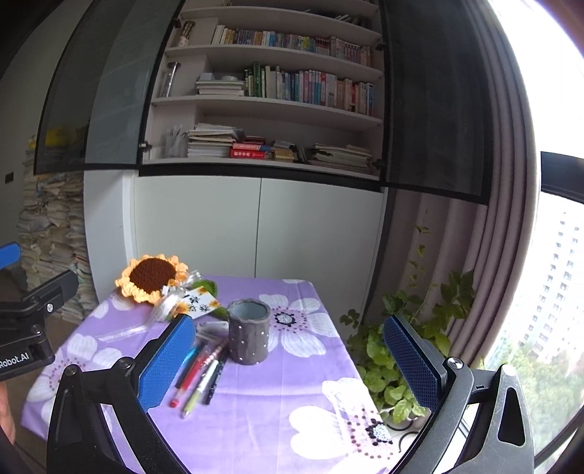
depth difference (point (121, 144) farther than point (321, 376)) (cm): 23.8
direct distance point (250, 199)–point (321, 346) (cm): 58.7
point (222, 113) depth value (cm): 91.0
point (196, 344) z-depth (cm): 37.2
farther item, point (345, 135) vs point (321, 346): point (345, 135)
point (250, 199) distance from lens (cm): 81.4
